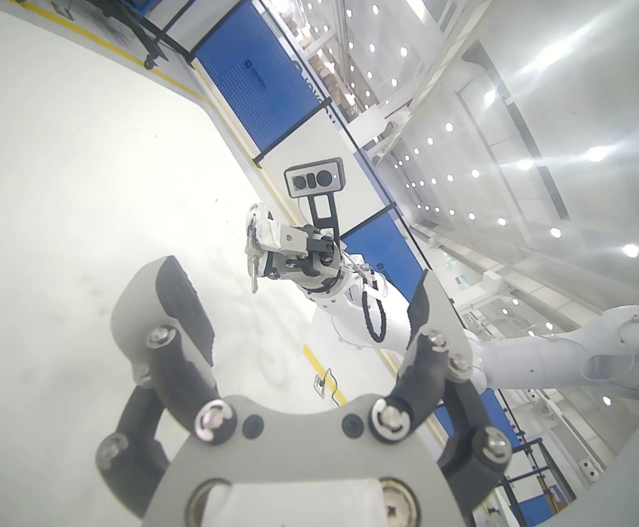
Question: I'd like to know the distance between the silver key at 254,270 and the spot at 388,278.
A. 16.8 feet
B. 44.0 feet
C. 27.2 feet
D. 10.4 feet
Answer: D. 10.4 feet

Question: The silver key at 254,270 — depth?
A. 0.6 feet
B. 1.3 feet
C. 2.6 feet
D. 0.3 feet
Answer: A. 0.6 feet

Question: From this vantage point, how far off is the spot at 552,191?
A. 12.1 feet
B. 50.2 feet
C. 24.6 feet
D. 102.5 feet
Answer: A. 12.1 feet

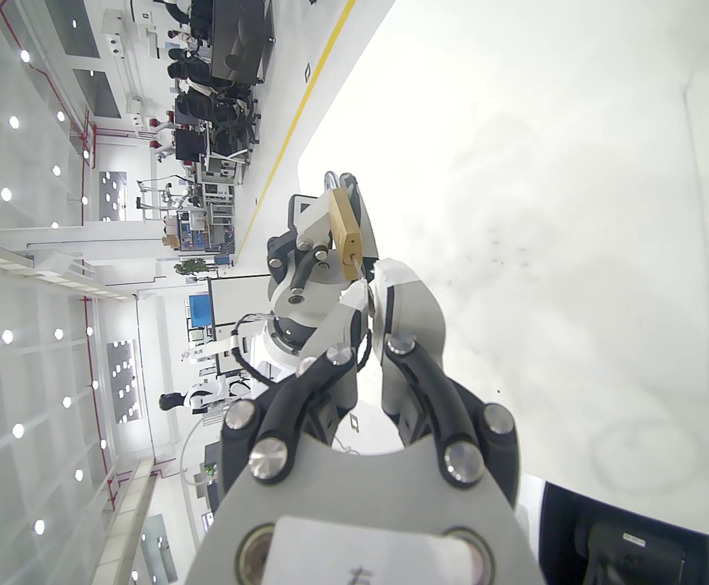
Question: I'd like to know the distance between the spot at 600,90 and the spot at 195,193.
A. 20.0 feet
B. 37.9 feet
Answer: A. 20.0 feet

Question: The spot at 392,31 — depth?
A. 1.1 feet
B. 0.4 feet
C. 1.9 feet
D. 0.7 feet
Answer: A. 1.1 feet

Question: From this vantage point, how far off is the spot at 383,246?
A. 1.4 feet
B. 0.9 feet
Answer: A. 1.4 feet

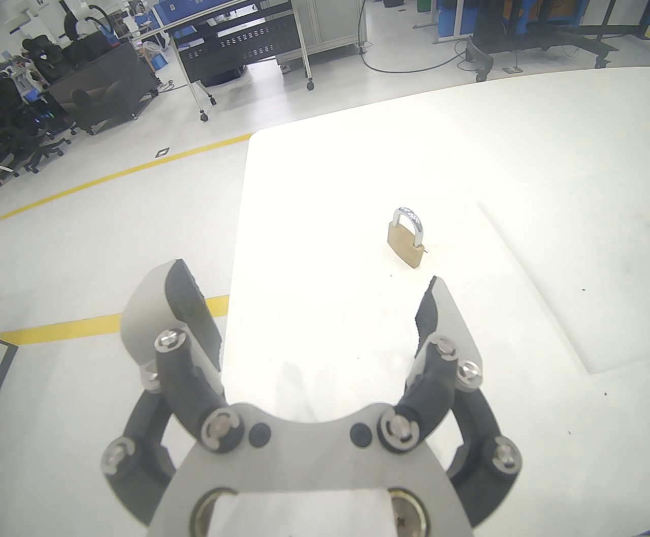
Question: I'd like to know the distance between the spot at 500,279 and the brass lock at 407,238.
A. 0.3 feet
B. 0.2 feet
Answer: A. 0.3 feet

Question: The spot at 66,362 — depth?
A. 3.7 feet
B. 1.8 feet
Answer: A. 3.7 feet

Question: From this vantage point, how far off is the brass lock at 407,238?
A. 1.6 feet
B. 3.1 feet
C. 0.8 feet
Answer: C. 0.8 feet

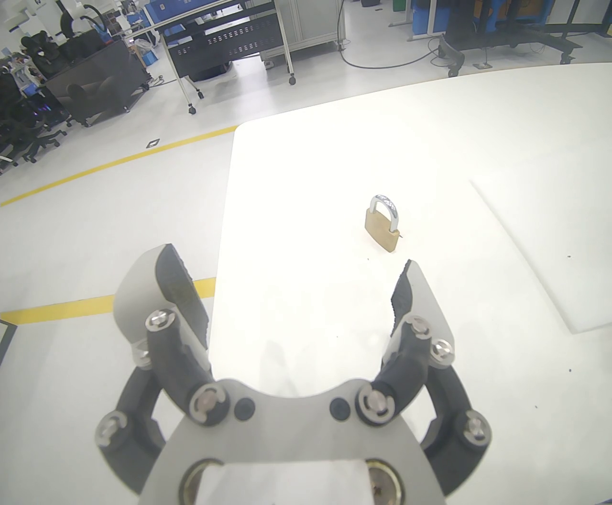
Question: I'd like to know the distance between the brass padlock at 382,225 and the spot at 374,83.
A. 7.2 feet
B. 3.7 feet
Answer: A. 7.2 feet

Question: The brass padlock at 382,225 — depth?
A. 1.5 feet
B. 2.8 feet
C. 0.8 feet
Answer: C. 0.8 feet

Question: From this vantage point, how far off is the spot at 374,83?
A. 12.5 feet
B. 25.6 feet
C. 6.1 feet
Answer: C. 6.1 feet

